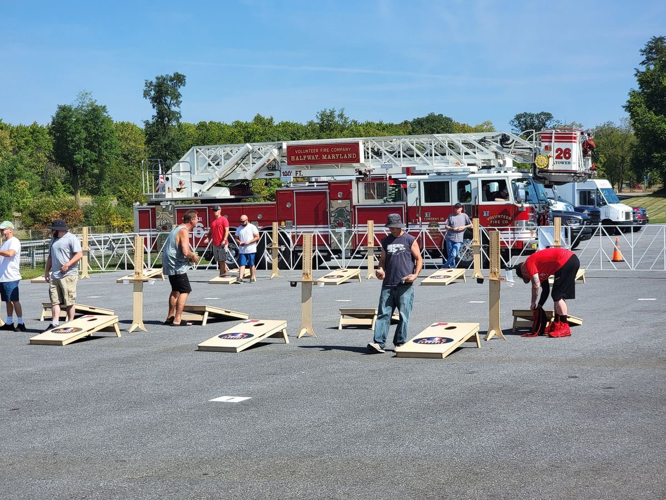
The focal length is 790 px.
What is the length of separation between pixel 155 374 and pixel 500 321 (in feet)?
20.8

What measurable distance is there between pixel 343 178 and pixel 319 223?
1.66 meters

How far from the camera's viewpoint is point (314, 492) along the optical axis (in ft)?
17.5

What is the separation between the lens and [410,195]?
25.0 metres

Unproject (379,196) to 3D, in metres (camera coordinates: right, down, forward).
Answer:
(1.52, -1.72, 25.52)

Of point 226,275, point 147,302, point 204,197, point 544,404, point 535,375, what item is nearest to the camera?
point 544,404

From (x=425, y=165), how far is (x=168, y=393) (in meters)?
18.9

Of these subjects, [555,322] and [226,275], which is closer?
[555,322]

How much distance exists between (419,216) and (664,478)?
19742mm

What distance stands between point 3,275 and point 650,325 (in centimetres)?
1053

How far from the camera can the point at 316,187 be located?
85.5ft

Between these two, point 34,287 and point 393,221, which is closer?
point 393,221

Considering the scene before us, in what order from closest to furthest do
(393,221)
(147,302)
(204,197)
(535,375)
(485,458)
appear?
(485,458) < (535,375) < (393,221) < (147,302) < (204,197)

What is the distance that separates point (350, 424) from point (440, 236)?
18199 millimetres

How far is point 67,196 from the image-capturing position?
234ft

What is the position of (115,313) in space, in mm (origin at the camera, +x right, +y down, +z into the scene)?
(-4337, 1268, 15688)

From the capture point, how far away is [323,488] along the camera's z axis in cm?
540

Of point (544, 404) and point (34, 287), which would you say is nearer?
point (544, 404)

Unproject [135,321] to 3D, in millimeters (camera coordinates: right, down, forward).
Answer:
(-3367, 1227, 13414)

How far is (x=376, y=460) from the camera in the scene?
598 cm

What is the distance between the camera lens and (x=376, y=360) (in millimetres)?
10148

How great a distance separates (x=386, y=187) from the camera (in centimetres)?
2534

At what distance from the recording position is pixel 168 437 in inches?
266
